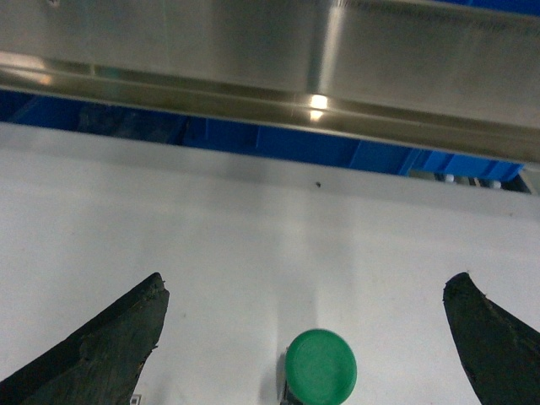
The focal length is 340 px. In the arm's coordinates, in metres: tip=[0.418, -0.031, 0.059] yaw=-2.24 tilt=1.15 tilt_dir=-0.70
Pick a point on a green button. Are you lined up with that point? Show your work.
Green button: pixel (319, 359)
Going straight down, the gripper lands at: (271, 380)
Gap right in the image ≈ 0.019 m
Gap up in the image ≈ -0.002 m
Image right, in the arm's axes = (cos(yaw), sin(yaw)) = (cos(-2.24), sin(-2.24)) = (-0.620, -0.784)
Image up, in the arm's axes = (-sin(yaw), cos(yaw)) = (0.784, -0.620)
Move = gap right × image right + gap up × image up = 0.019 × (-0.620, -0.784) + (-0.002) × (0.784, -0.620) = (-0.013, -0.014) m
Target = tip + move = (0.418, -0.031) + (-0.013, -0.014) = (0.405, -0.045) m
Length of the move = √((-0.013)² + (-0.014)²) = 0.019 m
Lined up (within 0.02 m)? 0.019 < 0.02, so yes
